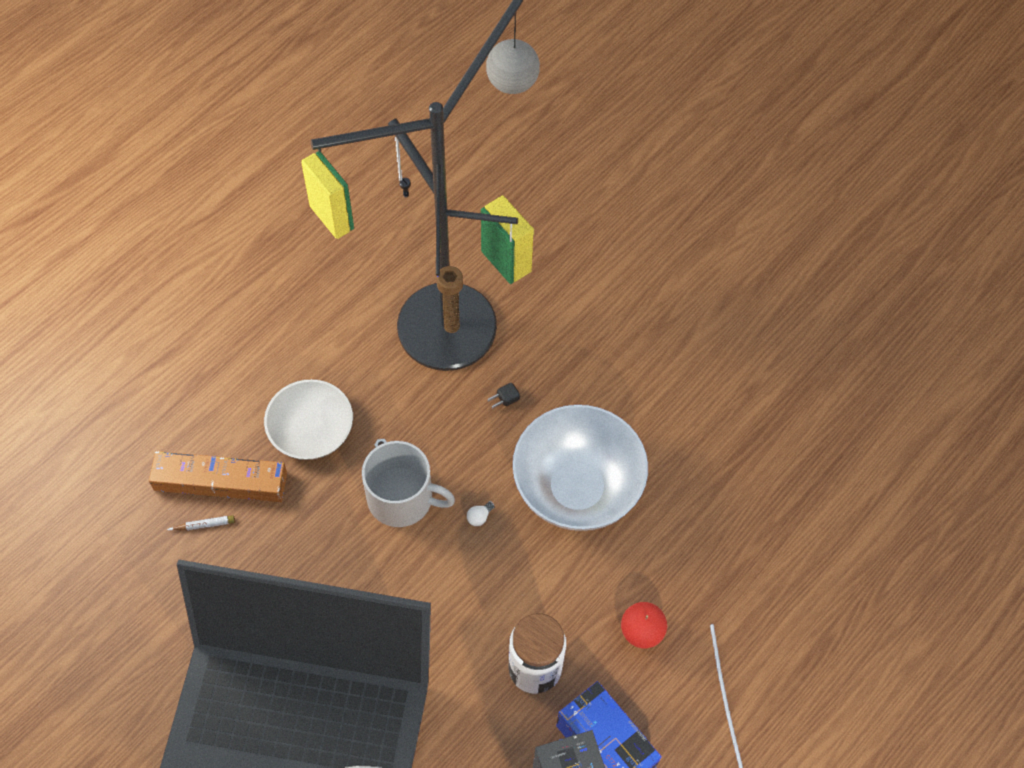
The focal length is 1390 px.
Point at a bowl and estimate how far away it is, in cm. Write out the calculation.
Pixel: (580, 467)
Edges: (533, 421), (625, 513)
Size in the image = sqrt((625 - 533)**2 + (513 - 421)**2) = 130 px
Physical size ~ 17.8 cm
Distance = focal length * physical size / size in the image = 1390 * 17.8 / 130 = 190.3 cm
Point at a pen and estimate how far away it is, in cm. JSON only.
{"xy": [205, 523], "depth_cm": 189.6}
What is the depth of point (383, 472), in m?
1.942
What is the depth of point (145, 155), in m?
2.187
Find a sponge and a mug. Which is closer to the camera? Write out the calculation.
Sponge: at (328, 194), depth ~ 157.1 cm
Mug: at (400, 484), depth ~ 193.4 cm
Compare the depths: 157.1 < 193.4
Closer to the camera: sponge
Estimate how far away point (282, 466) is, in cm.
191.0
